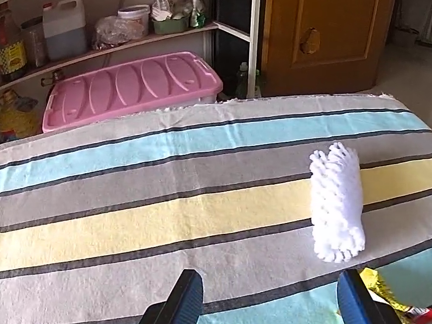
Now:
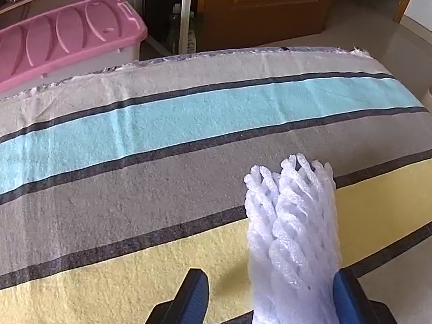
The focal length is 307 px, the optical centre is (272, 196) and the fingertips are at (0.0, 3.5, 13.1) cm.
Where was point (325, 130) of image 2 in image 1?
[356, 140]
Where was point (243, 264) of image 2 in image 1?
[305, 198]
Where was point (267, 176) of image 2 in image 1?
[322, 155]
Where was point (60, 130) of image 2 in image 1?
[192, 132]
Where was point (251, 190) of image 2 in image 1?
[314, 161]
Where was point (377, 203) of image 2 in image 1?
[386, 178]
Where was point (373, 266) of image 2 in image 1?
[380, 207]
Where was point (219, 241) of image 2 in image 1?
[292, 187]
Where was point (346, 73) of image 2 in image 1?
[373, 109]
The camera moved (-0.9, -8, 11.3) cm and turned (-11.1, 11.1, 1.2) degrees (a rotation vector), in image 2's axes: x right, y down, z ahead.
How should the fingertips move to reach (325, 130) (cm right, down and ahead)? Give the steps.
Same point in image 1: (356, 140)
Lens distortion: small
Without the rotation = (356, 140) rotated by (11.1, -11.1, -1.2) degrees = (295, 77)
Disparity in y = 77 - 130 = -53 px
Pixels from centre = 77 - 196 = -119 px
Depth = (focal length × move down - pixels from centre × move ahead) / disparity = (307 × (-8) - (-119) × 11.3) / (-53) = (-2456 - (-1344.7)) / (-53) = -1111.3 / (-53) = 21.0 cm
Right of the camera ≈ 3.8 cm
Down from the camera ≈ -4.7 cm
From the fingertips = (right, down, depth) - fingertips = (3.8, -4.7, 21.0) - (0.0, 3.5, 13.1) = (3.8, -8.2, 7.9) cm
Would closing now pinch that exact spot? no
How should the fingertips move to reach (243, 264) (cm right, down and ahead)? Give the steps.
Same point in image 1: (305, 198)
Lens distortion: small
Without the rotation = (305, 198) rotated by (11.1, -11.1, -1.2) degrees = (245, 138)
Disparity in y = 138 - 264 = -126 px
Pixels from centre = 138 - 196 = -58 px
Depth = (focal length × move down - pixels from centre × move ahead) / disparity = (307 × (-8) - (-58) × 11.3) / (-126) = (-2456 - (-655.4)) / (-126) = -1800.6 / (-126) = 14.3 cm
Right of the camera = (x - centre x) × depth / focal length = (243 - 272) × 14.3 / 307 = -1.4 cm
Down from the camera = (y - centre y) × depth / focal length = (264 - 196) × 14.3 / 307 = 3.2 cm
From the fingertips = (right, down, depth) - fingertips = (-1.4, 3.2, 14.3) - (0.0, 3.5, 13.1) = (-1.4, -0.3, 1.2) cm
Would closing now pinch that exact spot? maybe
